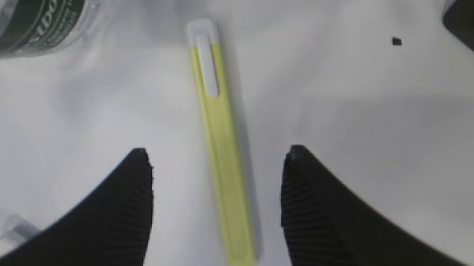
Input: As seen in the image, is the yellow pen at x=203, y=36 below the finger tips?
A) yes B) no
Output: B
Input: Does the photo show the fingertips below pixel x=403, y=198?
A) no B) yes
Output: A
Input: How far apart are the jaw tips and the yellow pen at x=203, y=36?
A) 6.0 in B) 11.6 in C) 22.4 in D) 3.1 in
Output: D
